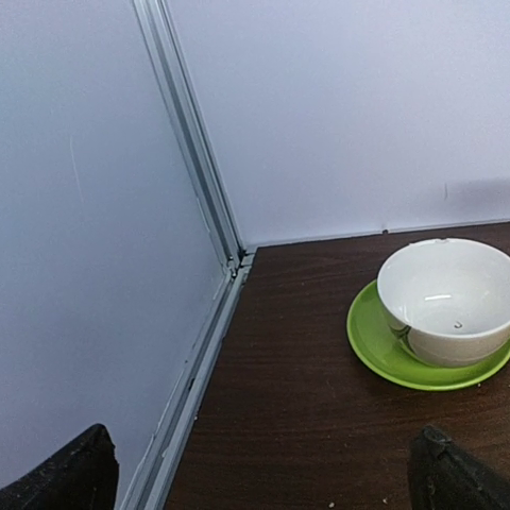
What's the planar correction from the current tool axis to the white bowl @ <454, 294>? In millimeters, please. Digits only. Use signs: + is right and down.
166, 50

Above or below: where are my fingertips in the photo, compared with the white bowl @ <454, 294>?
below

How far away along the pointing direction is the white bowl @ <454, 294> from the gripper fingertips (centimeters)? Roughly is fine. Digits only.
18

